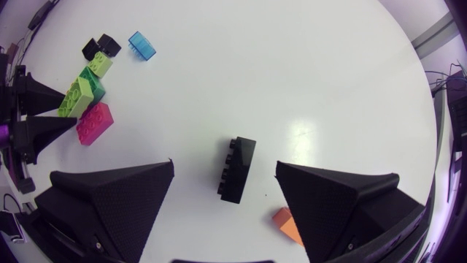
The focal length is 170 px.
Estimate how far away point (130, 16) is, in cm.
22.0
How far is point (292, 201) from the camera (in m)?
0.088
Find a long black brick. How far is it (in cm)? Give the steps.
Pixel: (235, 169)
Edge pixels: (227, 201), (244, 138)
Size in the image = √((244 − 227)² + (201 − 138)²) = 65 px
Physical size ≈ 6.2 cm
Depth = focal length × physical size / size in the image = 170 × 6.2 / 65 = 16.2 cm
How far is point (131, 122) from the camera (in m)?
0.189
